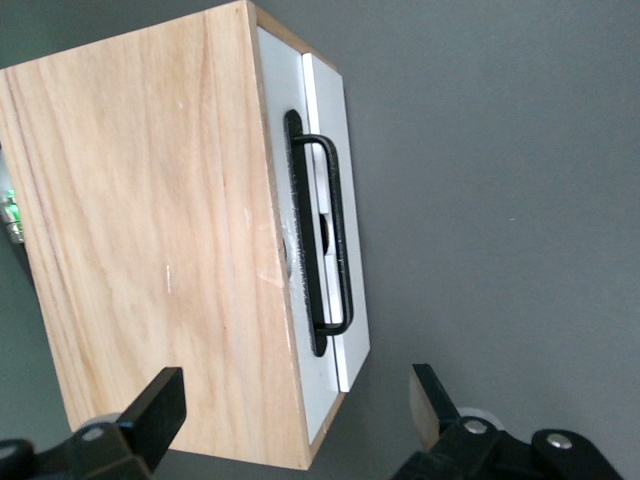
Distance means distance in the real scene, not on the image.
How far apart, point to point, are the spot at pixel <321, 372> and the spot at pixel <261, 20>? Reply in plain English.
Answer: roughly 11.2 inches
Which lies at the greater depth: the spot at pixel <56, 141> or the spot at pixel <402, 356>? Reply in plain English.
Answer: The spot at pixel <402, 356> is farther.
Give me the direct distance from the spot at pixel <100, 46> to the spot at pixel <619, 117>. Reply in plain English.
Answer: About 18.1 inches, straight-line.
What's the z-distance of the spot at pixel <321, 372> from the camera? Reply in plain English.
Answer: Approximately 13.6 inches.
